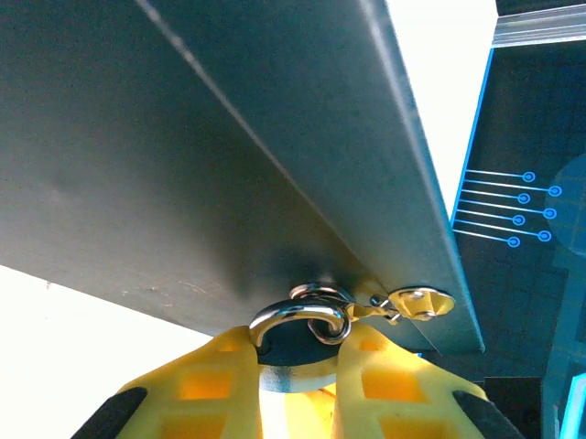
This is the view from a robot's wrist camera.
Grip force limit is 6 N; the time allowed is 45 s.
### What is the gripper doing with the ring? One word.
Grasping

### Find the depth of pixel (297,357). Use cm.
7.4 centimetres

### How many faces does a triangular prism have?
Five faces

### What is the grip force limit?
The grip force limit is 6 N.

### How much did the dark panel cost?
I can't tell the panel's price from the photo.

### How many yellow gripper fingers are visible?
Two fingers

